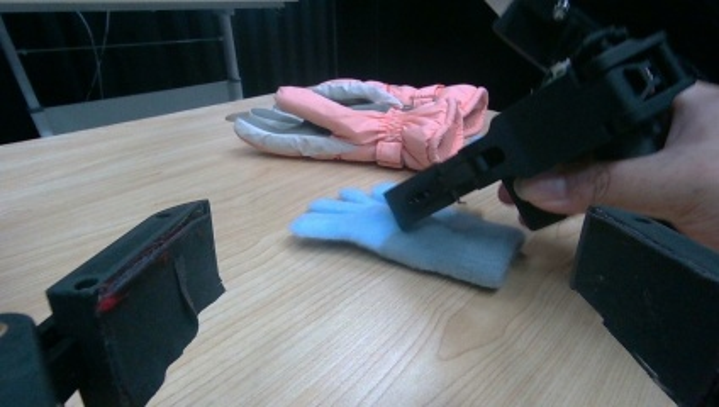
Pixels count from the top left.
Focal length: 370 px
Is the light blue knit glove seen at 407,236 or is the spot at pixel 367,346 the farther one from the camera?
the light blue knit glove seen at 407,236
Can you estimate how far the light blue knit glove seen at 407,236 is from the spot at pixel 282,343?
89 mm
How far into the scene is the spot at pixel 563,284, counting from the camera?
195 mm
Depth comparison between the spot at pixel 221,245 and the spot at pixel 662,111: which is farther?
the spot at pixel 221,245
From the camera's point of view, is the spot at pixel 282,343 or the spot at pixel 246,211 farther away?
the spot at pixel 246,211
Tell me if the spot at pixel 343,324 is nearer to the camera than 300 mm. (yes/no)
yes
